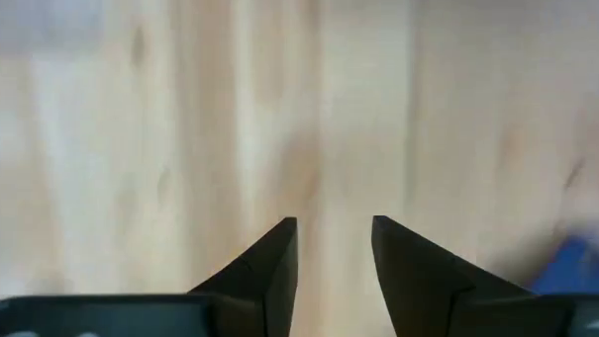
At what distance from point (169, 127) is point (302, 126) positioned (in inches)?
3.05

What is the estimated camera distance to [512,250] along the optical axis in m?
0.159

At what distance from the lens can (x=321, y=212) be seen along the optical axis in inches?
6.93

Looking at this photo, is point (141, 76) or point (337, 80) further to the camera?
point (141, 76)

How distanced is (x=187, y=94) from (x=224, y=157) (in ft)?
0.132

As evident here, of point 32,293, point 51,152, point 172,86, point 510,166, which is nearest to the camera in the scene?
point 510,166

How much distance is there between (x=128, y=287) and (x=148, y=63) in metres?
0.144

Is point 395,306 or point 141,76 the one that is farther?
point 141,76

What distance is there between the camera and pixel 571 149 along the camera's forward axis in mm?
146

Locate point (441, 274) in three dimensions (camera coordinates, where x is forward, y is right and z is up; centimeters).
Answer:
(6.4, 2.9, -2.2)

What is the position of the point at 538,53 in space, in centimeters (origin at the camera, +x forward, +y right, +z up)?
(14.3, 10.8, 5.2)

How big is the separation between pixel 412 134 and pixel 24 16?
231 millimetres

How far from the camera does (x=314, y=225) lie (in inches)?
7.01

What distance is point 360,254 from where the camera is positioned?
0.176 m

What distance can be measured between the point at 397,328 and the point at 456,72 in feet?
0.396

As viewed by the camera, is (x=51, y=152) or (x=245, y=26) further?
(x=51, y=152)

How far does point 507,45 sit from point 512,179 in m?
0.063

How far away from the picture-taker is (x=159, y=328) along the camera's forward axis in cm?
3.6

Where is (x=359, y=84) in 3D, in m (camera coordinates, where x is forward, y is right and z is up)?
(0.160, 0.030, 0.042)

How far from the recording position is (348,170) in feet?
0.554

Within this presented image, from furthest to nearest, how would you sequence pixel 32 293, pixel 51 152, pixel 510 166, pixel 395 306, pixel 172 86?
pixel 32 293
pixel 51 152
pixel 172 86
pixel 510 166
pixel 395 306

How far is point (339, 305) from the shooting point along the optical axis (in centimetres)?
18.4

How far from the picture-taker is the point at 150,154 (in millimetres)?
191
